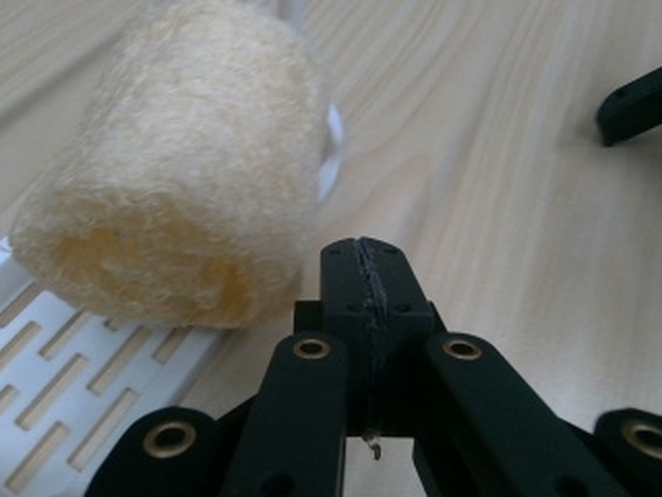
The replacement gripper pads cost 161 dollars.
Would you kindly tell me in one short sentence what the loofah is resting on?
The loofah is resting on a white slotted rack.

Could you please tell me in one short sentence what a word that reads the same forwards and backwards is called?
A word that reads the same forwards and backwards is called a palindrome.

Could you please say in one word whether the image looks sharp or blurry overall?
Blurry

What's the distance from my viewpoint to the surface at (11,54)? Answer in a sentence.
The camera sees the surface at (11,54) at a depth of 188 millimetres.

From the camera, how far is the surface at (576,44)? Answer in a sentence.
The depth of the surface at (576,44) is 233 millimetres.

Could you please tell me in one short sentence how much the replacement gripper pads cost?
The replacement gripper pads cost 161 dollars.

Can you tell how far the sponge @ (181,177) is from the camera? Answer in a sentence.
The distance from the camera to the sponge @ (181,177) is 85 millimetres.

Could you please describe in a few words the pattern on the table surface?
Pale, streaky wood grain

